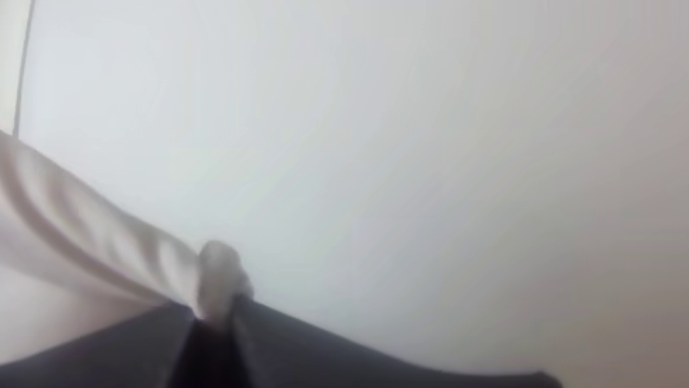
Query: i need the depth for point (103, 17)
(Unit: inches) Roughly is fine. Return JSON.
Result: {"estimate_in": 38}
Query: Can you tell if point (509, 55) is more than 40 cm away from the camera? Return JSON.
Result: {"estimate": true}
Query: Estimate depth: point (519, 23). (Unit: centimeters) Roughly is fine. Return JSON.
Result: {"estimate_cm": 68}
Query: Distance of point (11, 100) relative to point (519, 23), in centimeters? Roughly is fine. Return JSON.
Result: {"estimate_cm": 132}
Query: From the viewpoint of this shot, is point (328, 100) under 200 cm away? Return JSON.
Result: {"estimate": true}
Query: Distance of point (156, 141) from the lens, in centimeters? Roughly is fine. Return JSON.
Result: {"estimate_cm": 95}
